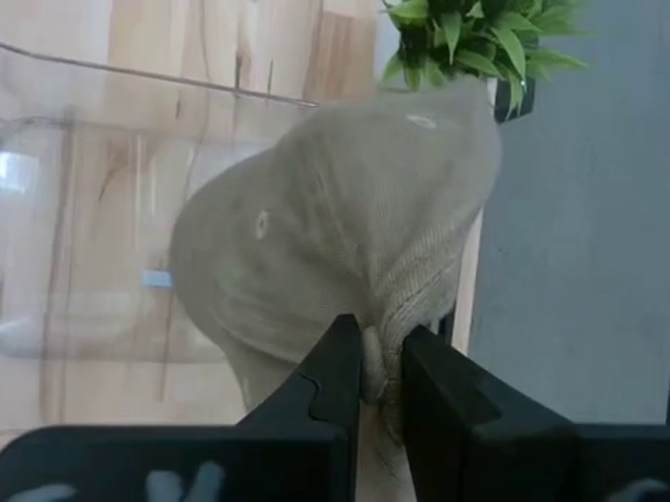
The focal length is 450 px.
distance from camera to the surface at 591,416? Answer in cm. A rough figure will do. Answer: 144
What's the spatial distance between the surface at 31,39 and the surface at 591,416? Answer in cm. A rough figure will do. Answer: 167
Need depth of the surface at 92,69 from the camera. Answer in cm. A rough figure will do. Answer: 27
